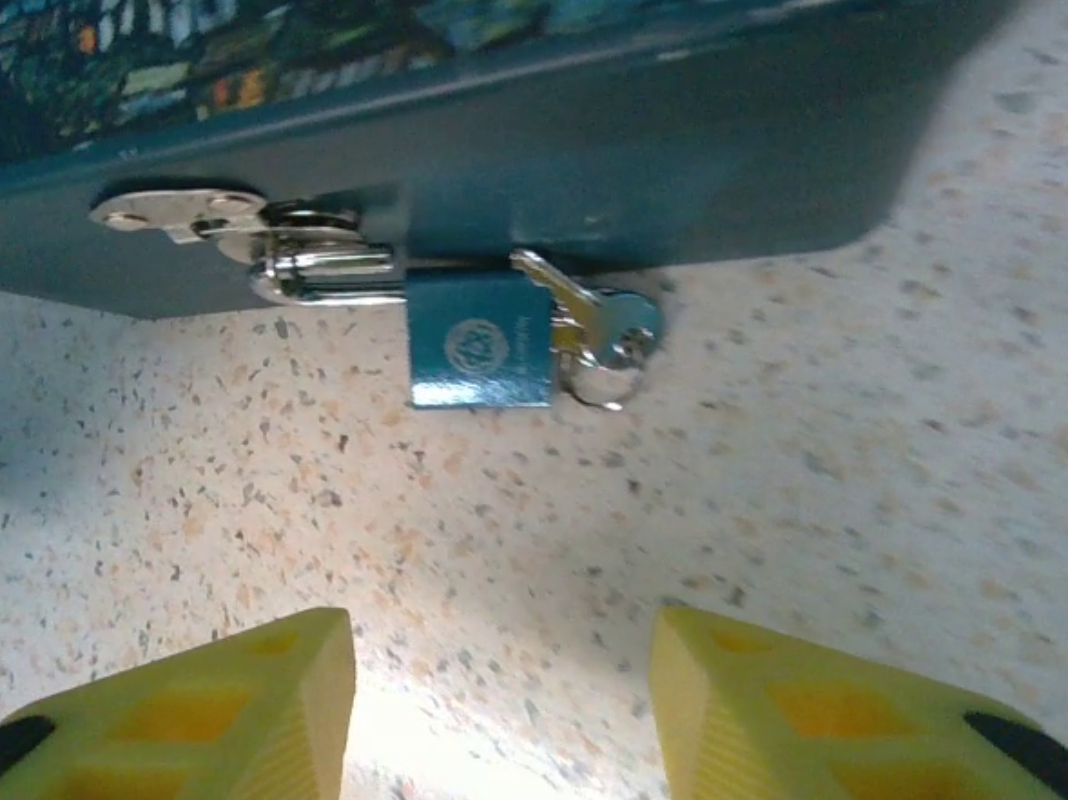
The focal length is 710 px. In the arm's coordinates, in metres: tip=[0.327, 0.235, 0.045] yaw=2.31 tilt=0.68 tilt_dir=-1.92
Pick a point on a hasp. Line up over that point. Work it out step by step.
Hasp: at (182, 211)
Spot straight below the gripper: (570, 601)
Error right in the picture ≈ -0.027 m
Error up in the picture ≈ 0.052 m
Picture right, in the arm's axes = (cos(yaw), sin(yaw)) = (cos(2.31), sin(2.31)) = (-0.674, 0.739)
Picture up, in the arm's axes = (-sin(yaw), cos(yaw)) = (-0.739, -0.674)
Move = error right * picture right + error up * picture up = -0.027 * (-0.674, 0.739) + 0.052 * (-0.739, -0.674) = (-0.020, -0.055) m
Target = tip + move = (0.327, 0.235) + (-0.020, -0.055) = (0.307, 0.180) m
Length of the move = sqrt((-0.020)^2 + (-0.055)^2) = 0.059 m
Lined up to begin with (within 0.02 m)? 0.059 >= 0.02, so no
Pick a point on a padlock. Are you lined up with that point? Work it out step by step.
Padlock: at (479, 349)
Spot straight below the gripper: (570, 601)
Error right in the picture ≈ -0.010 m
Error up in the picture ≈ 0.043 m
Picture right, in the arm's axes = (cos(yaw), sin(yaw)) = (cos(2.31), sin(2.31)) = (-0.674, 0.739)
Picture up, in the arm's axes = (-sin(yaw), cos(yaw)) = (-0.739, -0.674)
Move = error right * picture right + error up * picture up = -0.010 * (-0.674, 0.739) + 0.043 * (-0.739, -0.674) = (-0.025, -0.036) m
Target = tip + move = (0.327, 0.235) + (-0.025, -0.036) = (0.302, 0.199) m
Length of the move = sqrt((-0.025)^2 + (-0.036)^2) = 0.044 m
Lined up (within 0.02 m)? 0.044 >= 0.02, so no
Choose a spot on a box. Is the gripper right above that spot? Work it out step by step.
Box: at (724, 140)
Spot straight below the gripper: (570, 601)
Error right in the picture ≈ 0.032 m
Error up in the picture ≈ 0.055 m
Picture right, in the arm's axes = (cos(yaw), sin(yaw)) = (cos(2.31), sin(2.31)) = (-0.674, 0.739)
Picture up, in the arm's axes = (-sin(yaw), cos(yaw)) = (-0.739, -0.674)
Move = error right * picture right + error up * picture up = 0.032 * (-0.674, 0.739) + 0.055 * (-0.739, -0.674) = (-0.062, -0.013) m
Target = tip + move = (0.327, 0.235) + (-0.062, -0.013) = (0.265, 0.222) m
Length of the move = sqrt((-0.062)^2 + (-0.013)^2) = 0.063 m
Lined up (within 0.02 m)? 0.063 >= 0.02, so no
